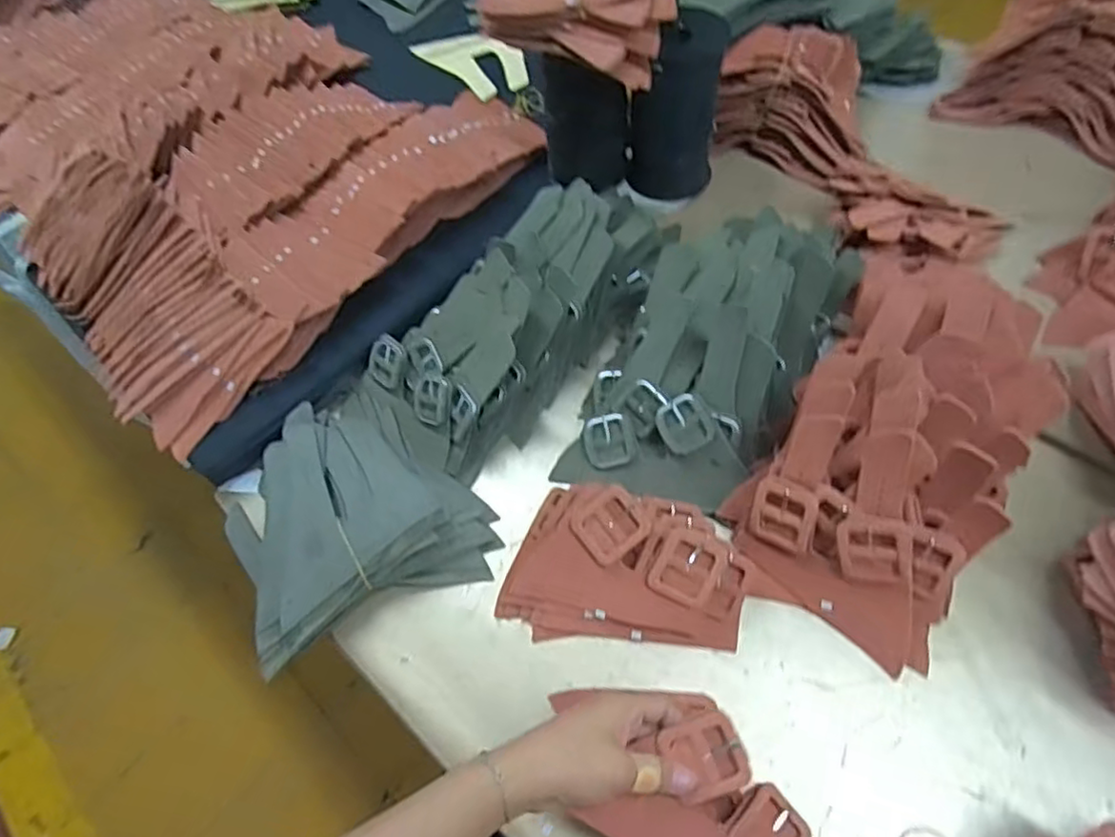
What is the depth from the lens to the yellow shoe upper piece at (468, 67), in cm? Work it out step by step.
Edge pixels: (410, 47), (529, 83)
Physical size across the view ≈ 18.0 cm
Apparent size = √((529 − 410)² + (83 − 47)²) = 124 px
Focal length ≈ 650 px
Depth = focal length × physical size / apparent size = 650 × 18.0 / 124 = 94.4 cm
